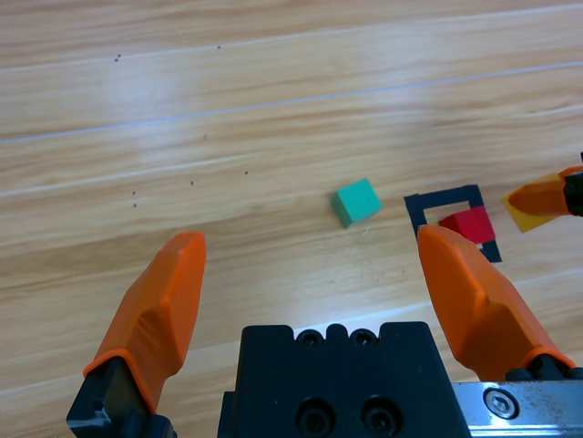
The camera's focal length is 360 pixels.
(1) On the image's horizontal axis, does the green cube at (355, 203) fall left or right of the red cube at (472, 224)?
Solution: left
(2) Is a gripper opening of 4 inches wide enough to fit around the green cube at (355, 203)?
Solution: Yes.
